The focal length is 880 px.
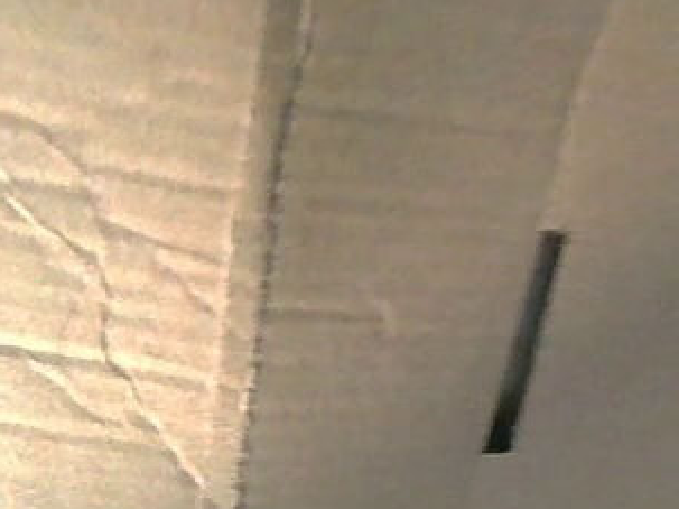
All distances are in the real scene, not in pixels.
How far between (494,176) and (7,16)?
0.223ft

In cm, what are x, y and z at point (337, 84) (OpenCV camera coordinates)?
(0.0, -2.3, 12.2)

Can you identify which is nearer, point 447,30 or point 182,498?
point 447,30

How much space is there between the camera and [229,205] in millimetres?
127

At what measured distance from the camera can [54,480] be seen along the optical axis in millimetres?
142

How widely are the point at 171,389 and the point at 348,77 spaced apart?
0.055m

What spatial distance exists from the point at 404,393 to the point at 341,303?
0.069 feet

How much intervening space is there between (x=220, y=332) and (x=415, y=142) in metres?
0.041

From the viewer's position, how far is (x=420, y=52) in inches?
4.79

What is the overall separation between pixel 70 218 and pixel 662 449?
113mm

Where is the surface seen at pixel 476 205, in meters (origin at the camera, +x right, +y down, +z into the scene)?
(0.021, -0.008, 0.133)

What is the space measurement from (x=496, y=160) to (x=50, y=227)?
0.207 ft

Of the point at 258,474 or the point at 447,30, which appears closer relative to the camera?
the point at 447,30

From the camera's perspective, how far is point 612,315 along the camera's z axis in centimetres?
14.6

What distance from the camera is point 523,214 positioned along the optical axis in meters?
0.135

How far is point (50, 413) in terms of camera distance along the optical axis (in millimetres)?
137

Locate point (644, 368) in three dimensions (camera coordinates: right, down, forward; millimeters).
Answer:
(55, 21, 153)

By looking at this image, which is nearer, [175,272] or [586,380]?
[175,272]

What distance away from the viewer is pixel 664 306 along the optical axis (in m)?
0.147

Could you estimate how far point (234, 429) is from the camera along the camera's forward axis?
0.471 ft

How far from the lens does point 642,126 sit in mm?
132
